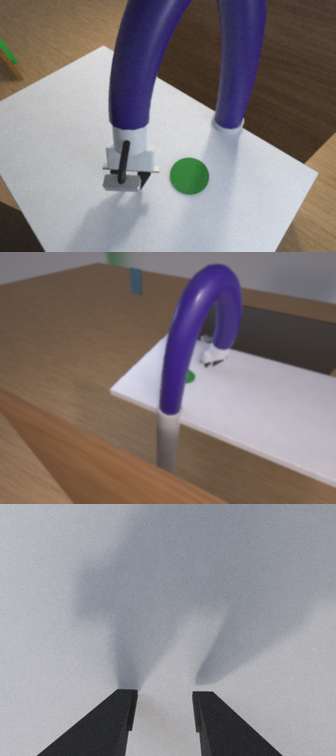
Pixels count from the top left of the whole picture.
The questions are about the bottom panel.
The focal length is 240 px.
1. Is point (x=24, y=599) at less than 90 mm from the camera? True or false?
false
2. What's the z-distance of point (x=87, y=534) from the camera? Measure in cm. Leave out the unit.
11.1
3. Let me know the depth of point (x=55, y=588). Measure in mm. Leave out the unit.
112
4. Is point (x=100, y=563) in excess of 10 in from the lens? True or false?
false
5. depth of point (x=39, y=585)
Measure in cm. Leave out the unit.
11.1
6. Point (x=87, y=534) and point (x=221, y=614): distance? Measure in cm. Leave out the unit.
7.4
